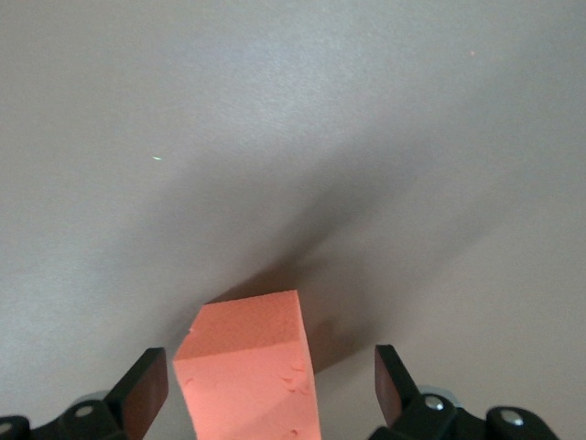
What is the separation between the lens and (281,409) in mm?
163

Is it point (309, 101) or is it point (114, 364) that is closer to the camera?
point (309, 101)

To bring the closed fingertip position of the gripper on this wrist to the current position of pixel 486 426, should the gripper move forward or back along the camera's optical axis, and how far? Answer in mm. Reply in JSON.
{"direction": "back", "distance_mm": 65}

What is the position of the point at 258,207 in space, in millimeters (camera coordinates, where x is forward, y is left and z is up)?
(202, 21, 8)

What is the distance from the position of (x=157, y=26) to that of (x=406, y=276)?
0.638ft

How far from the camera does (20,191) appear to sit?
197 millimetres

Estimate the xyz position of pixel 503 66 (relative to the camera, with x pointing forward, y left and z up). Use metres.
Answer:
(0.188, -0.111, 0.083)

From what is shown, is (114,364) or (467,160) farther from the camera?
(114,364)

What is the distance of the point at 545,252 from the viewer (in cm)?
21.0

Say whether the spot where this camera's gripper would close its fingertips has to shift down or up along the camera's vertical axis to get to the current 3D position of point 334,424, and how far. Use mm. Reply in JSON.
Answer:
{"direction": "down", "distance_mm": 75}

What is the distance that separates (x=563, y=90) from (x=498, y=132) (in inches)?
1.58

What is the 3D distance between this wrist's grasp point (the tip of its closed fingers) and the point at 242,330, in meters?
0.02

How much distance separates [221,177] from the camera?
0.20m

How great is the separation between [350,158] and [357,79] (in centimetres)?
4.2

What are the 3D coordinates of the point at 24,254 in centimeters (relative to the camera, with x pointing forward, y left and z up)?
(20.5, 15.8, -1.9)

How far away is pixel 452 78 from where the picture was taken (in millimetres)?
189

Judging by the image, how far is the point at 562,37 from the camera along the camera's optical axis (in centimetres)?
18.6

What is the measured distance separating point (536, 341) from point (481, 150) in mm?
128

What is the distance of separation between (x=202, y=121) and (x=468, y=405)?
24.4cm

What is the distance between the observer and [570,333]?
8.74 inches

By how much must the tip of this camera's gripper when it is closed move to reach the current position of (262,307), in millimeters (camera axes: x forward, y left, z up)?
(33, 8, 12)

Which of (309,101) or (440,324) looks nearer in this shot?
(309,101)

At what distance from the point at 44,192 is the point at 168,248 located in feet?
0.24

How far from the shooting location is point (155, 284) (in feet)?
0.69

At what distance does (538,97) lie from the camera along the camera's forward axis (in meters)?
0.19
